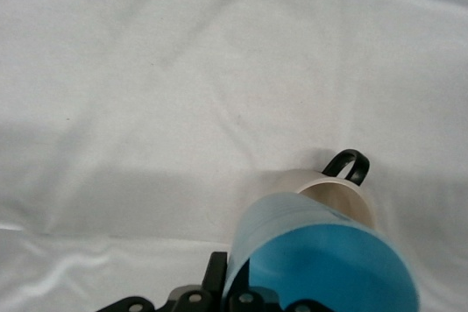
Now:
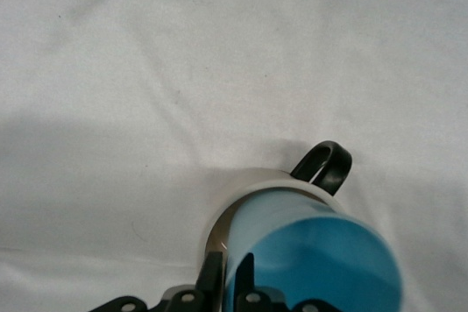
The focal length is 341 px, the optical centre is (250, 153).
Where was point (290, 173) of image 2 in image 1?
[322, 172]
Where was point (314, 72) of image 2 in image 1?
[335, 98]
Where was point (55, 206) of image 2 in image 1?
[151, 203]
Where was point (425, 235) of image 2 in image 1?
[417, 213]
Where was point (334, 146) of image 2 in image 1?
[356, 153]
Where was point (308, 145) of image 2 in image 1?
[334, 152]
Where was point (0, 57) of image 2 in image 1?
[110, 95]
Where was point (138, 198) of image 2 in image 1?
[211, 194]
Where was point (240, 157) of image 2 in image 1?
[284, 161]
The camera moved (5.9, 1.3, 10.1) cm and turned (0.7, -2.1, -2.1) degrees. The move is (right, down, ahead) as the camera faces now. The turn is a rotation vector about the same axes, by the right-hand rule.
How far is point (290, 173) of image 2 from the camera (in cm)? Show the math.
Same point in image 1: (322, 172)
Lens distortion: small
With the camera's turn undone = (322, 172) rotated by (-0.7, 2.1, 2.1) degrees = (334, 179)
Disparity in x = 334 - 290 = 44 px
Pixels from centre = 334 - 250 = 84 px
Depth = (focal length * move right - pixels from centre * move ahead) / disparity = (341 * 5.9 - 84 * 10.1) / 44 = (2011.9 - 848.4) / 44 = 1163.5 / 44 = 26.4 cm
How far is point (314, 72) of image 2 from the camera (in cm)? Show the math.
Same point in image 1: (335, 98)
Lens distortion: small
With the camera's turn undone = (335, 98) rotated by (-0.7, 2.1, 2.1) degrees = (350, 105)
Disparity in x = 350 - 314 = 36 px
Pixels from centre = 350 - 250 = 100 px
Depth = (focal length * move right - pixels from centre * move ahead) / disparity = (341 * 5.9 - 100 * 10.1) / 36 = (2011.9 - 1010) / 36 = 1001.9 / 36 = 27.8 cm
